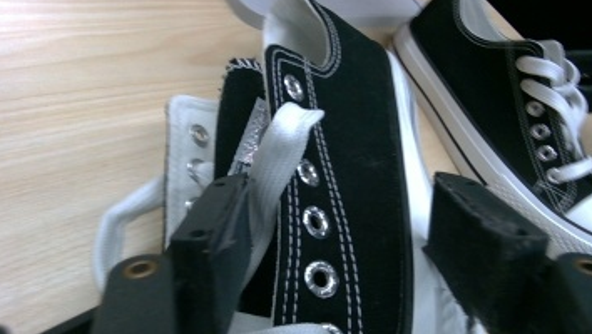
Distance of the point at x=400, y=258 from the lens? No need to be exact. Tell me briefly. Answer: Around 11 cm.
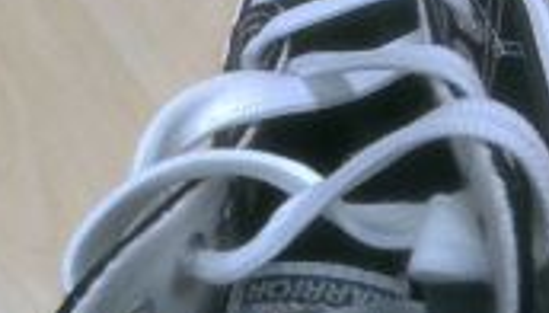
Distance of the point at x=11, y=221 from the lens? No need to be exact. Tell me briefly. Answer: Around 22 cm.
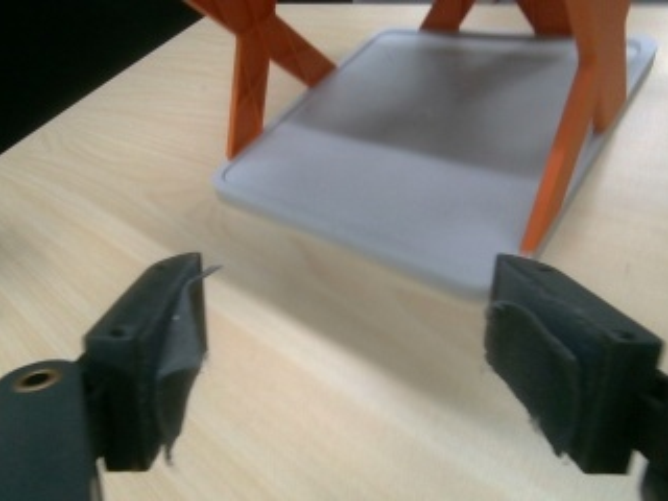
Distance of the point at x=443, y=431 from the lens? No need to be exact. Tell me briefly. Answer: Around 20 cm.
